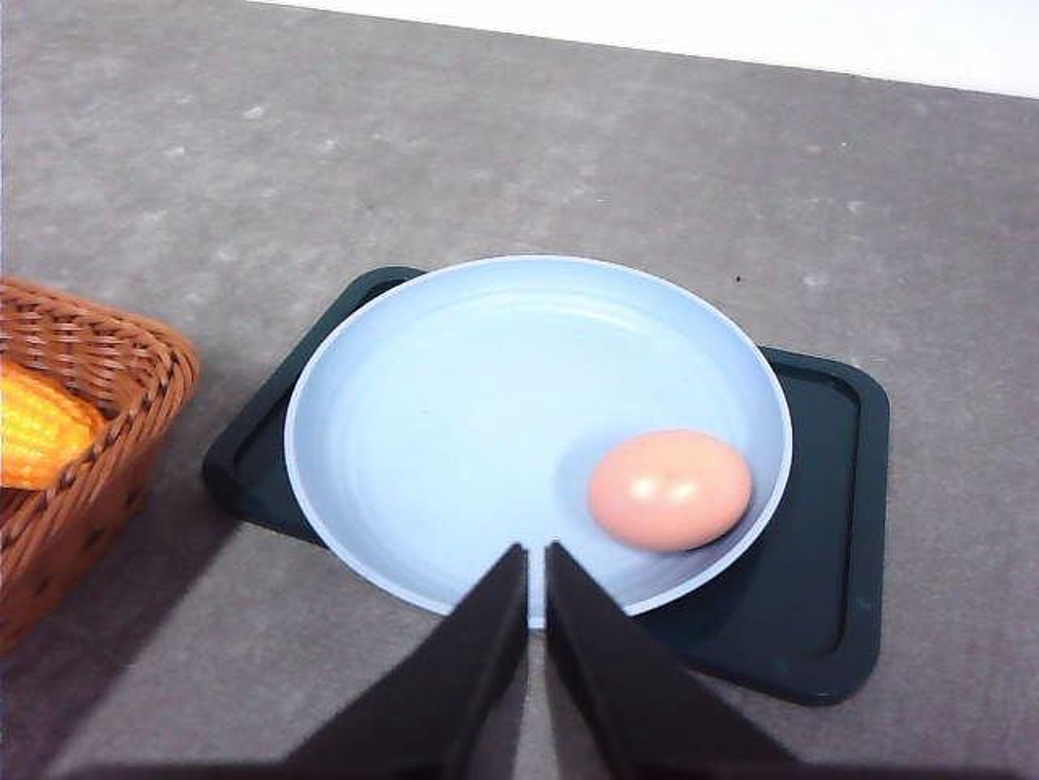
Which one is deeper in the image, the plate or the egg?
plate
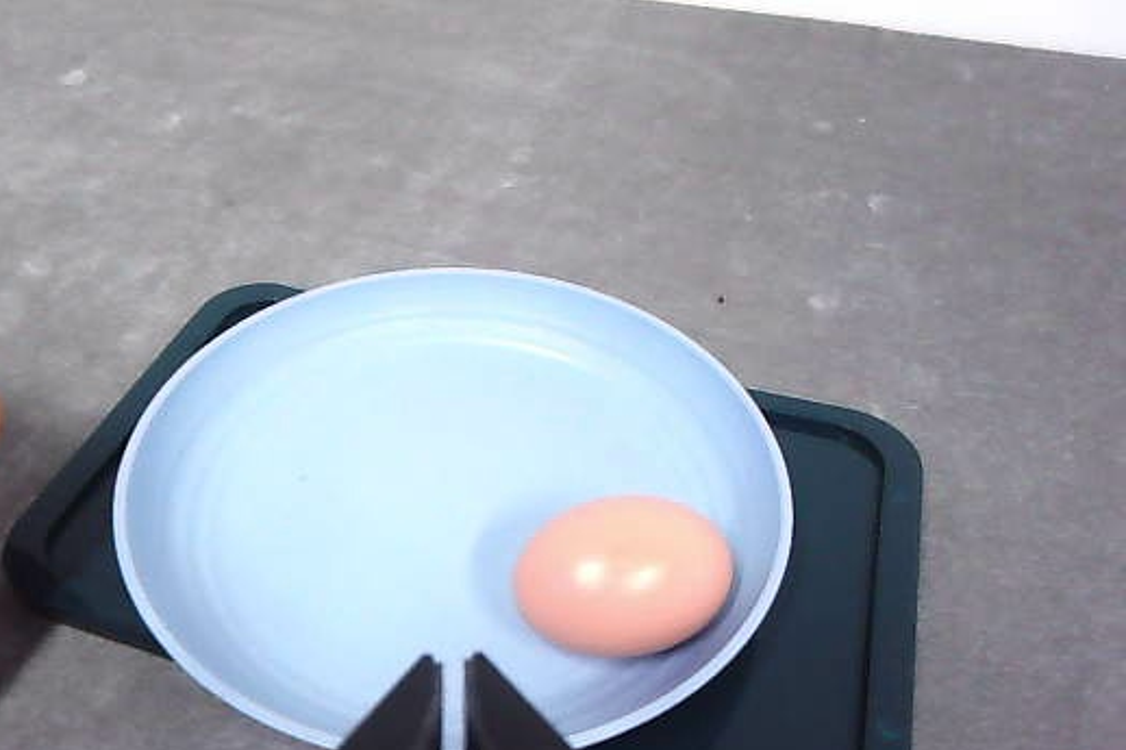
Which one is deeper in the image, the plate or the egg?
plate
